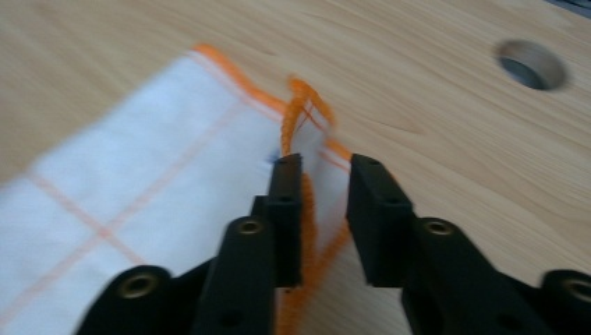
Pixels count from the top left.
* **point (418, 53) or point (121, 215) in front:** Point (121, 215).
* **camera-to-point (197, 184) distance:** 141 millimeters.
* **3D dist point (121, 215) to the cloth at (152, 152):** 33 millimeters.
